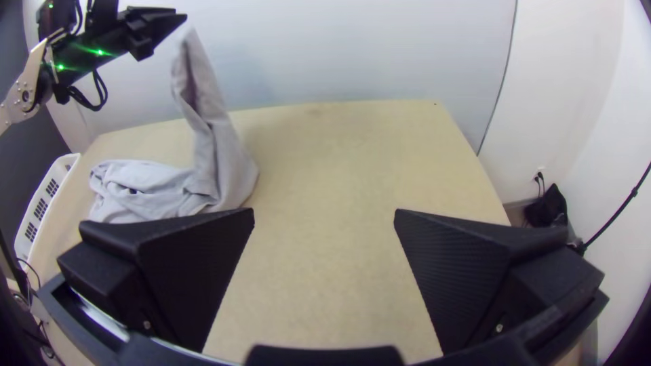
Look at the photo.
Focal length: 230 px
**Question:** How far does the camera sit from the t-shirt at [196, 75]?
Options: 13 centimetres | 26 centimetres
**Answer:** 26 centimetres

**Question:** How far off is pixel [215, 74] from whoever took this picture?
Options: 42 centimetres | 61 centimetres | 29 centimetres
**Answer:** 61 centimetres

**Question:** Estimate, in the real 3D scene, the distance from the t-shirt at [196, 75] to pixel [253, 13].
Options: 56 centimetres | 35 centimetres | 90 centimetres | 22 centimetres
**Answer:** 35 centimetres

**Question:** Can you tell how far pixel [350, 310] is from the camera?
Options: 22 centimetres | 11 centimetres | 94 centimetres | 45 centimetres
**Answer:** 22 centimetres

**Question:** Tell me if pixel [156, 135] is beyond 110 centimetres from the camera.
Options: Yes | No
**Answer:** No

